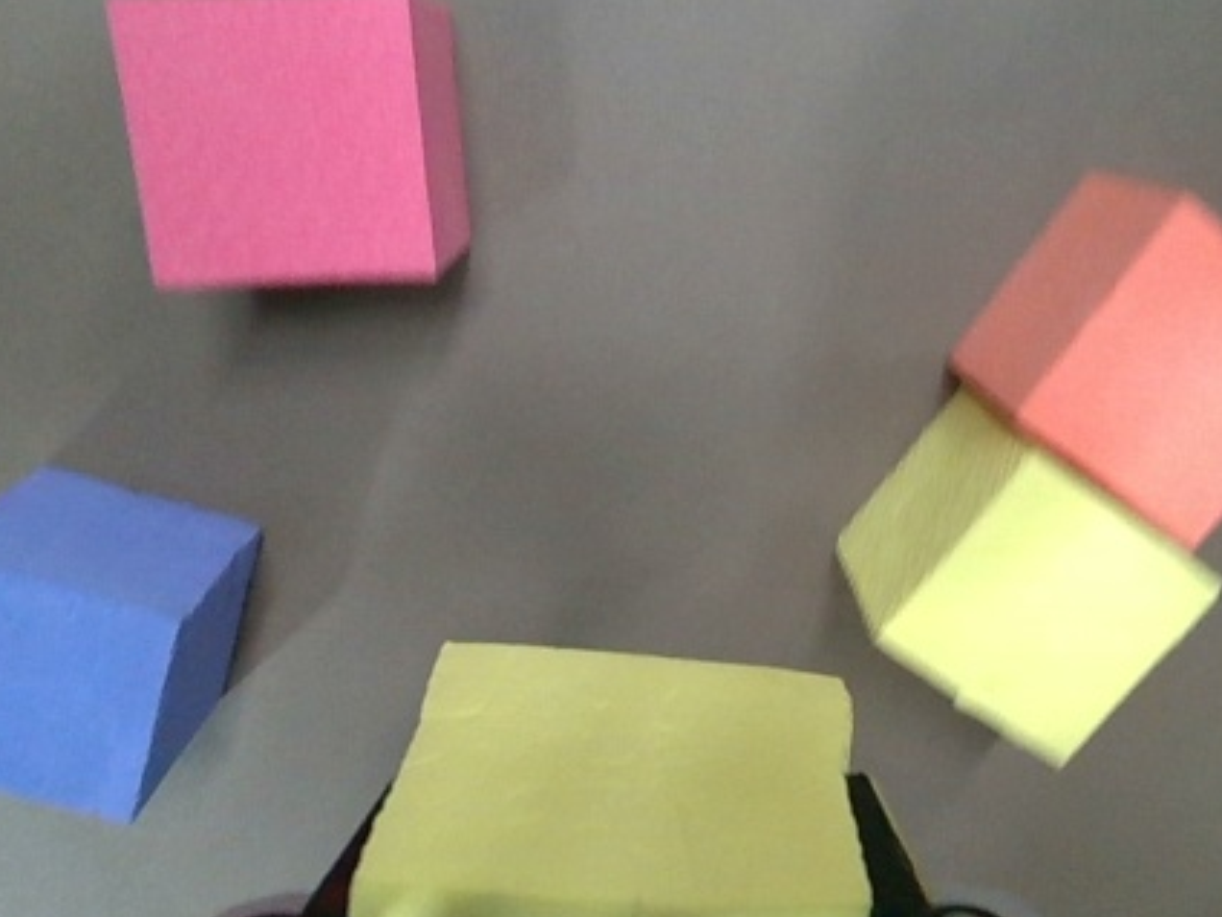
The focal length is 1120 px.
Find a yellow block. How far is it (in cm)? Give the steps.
Location: (1004, 581)
Edge pixels: (882, 482), (1138, 679)
Size in the image = √((1138 − 882)² + (679 − 482)²) = 323 px
True size ≈ 8.3 cm
Distance from the camera = focal length × true size / size in the image = 1120 × 8.3 / 323 = 28.8 cm
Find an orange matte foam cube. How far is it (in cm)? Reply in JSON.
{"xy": [1145, 344], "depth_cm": 25.3}
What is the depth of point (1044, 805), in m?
0.354
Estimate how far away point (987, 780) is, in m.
0.350
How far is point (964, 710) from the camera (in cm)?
34.3
